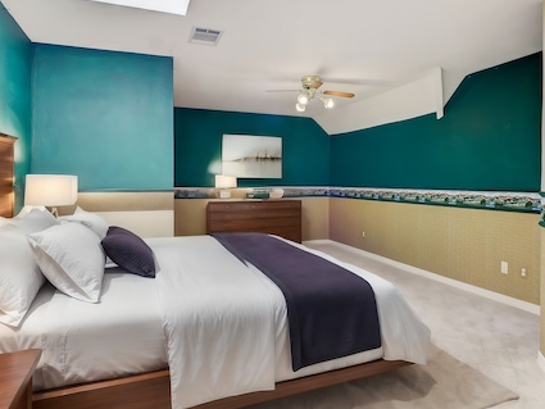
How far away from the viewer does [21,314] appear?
5.32ft

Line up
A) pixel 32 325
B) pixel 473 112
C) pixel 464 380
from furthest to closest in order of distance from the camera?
pixel 473 112
pixel 464 380
pixel 32 325

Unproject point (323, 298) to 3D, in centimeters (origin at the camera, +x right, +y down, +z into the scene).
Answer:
(29, 50, 188)

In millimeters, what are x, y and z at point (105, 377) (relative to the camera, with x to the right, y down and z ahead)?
(-712, 746, 1645)

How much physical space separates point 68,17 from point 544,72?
3.65 meters

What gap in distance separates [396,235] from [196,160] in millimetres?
3615

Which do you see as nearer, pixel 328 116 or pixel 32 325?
pixel 32 325

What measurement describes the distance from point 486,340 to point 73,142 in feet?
13.7

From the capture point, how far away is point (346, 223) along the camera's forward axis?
637 centimetres

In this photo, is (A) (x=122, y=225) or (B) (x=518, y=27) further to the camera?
(A) (x=122, y=225)

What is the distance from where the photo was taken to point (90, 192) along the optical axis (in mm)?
3747

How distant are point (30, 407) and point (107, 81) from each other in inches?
123

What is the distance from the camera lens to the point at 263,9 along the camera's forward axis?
2.55 m

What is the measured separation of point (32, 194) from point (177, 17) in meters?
1.79

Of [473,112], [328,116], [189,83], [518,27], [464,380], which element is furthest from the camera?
[328,116]

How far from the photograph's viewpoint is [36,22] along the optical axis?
9.84ft

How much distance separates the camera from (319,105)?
5740 mm

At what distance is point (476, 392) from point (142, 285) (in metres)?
2.03

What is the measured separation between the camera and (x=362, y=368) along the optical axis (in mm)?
1958

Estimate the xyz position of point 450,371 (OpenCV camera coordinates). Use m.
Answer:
(1.18, 1.09, 2.24)

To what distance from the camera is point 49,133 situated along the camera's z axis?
11.7 ft

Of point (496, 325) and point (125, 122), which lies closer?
point (496, 325)

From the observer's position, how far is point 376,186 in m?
5.57
